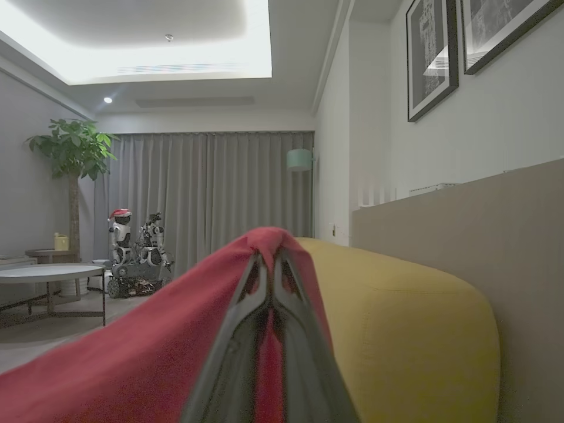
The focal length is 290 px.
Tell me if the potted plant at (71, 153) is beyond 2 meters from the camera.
yes
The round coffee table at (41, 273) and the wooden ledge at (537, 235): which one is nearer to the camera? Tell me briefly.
That would be the wooden ledge.
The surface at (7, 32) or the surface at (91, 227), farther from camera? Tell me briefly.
The surface at (91, 227), by depth.
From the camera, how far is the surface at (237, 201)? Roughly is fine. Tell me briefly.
It's about 3.9 meters away.
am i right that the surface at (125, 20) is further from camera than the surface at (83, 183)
no
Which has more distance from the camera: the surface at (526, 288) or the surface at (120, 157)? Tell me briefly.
The surface at (120, 157) lies farther out.
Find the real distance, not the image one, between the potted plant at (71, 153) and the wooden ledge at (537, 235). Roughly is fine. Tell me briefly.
Estimated: 3.7 meters.
